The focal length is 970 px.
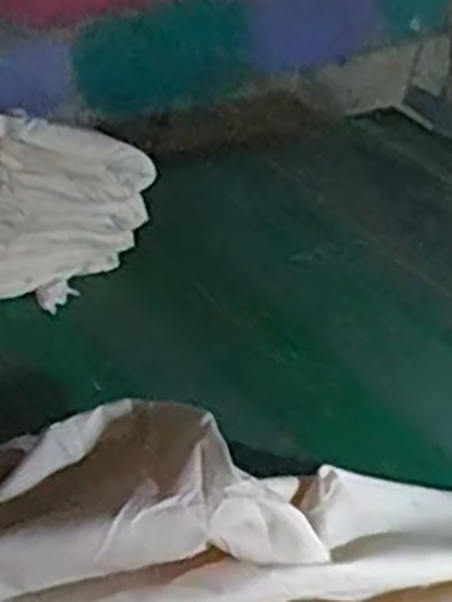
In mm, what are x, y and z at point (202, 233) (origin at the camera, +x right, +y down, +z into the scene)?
(-30, -82, 1212)

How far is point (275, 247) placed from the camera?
4.101ft

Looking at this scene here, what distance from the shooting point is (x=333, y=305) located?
129.0 centimetres

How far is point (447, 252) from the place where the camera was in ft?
4.37

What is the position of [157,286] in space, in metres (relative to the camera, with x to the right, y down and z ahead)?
(-0.085, -0.017, 1.199)

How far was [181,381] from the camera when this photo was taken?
1246 millimetres

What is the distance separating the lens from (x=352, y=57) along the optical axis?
2559mm

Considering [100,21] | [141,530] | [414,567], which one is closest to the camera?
[141,530]

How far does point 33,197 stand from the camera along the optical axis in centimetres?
103.6

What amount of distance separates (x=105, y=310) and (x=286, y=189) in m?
0.28

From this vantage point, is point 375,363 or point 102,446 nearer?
point 102,446

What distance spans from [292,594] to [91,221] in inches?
20.39

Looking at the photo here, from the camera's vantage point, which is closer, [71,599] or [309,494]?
[71,599]

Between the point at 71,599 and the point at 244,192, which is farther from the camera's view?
the point at 244,192

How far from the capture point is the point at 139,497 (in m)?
0.72

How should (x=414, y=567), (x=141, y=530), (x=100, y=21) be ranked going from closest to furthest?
(x=141, y=530), (x=414, y=567), (x=100, y=21)

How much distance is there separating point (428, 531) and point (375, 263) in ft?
1.79

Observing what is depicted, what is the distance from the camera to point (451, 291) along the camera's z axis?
1.33 meters

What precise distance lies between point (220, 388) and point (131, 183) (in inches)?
13.08

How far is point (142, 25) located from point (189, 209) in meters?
1.00

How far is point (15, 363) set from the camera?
114.7 cm

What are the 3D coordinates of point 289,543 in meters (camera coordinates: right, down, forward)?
(0.048, 0.181, 0.716)

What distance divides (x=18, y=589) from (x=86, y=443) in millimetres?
139
